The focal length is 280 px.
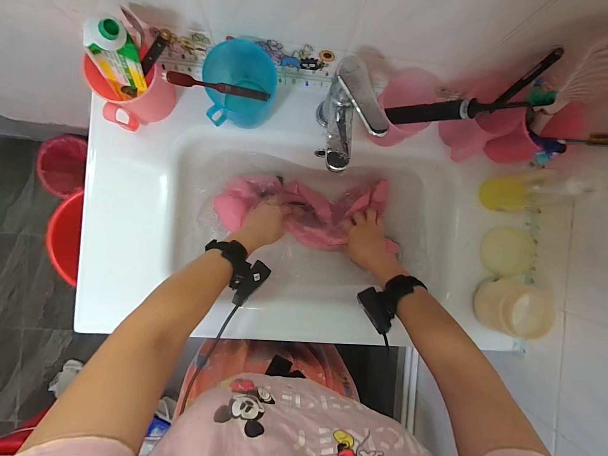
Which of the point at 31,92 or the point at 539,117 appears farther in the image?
the point at 31,92

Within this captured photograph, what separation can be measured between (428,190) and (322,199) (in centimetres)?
21.5

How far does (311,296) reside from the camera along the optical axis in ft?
1.90

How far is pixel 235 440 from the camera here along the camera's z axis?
0.710 feet

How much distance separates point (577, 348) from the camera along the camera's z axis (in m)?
0.44

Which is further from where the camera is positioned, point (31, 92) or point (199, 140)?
point (31, 92)

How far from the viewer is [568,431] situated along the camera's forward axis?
0.45m

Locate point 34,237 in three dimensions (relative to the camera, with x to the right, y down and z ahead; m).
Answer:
(-1.173, 0.043, 1.235)

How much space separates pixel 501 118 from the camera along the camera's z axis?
444 mm

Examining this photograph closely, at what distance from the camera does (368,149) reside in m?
0.65

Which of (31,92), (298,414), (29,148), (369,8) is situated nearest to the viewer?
(298,414)

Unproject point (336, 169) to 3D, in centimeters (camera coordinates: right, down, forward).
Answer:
(4.5, -8.3, 40.1)

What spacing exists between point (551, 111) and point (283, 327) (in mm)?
558

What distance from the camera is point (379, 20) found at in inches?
14.18

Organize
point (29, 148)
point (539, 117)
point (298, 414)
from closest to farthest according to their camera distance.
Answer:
point (298, 414) → point (539, 117) → point (29, 148)

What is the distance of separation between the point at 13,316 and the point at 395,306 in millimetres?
1621

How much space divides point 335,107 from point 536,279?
0.47 meters

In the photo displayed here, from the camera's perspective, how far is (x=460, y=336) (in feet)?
1.20

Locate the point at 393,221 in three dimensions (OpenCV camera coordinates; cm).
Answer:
(19.9, -1.5, 63.0)

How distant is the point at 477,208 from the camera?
517 millimetres

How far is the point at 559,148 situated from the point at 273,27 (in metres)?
0.42

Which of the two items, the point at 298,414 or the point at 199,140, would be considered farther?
the point at 199,140

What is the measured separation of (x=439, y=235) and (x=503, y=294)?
0.14 m
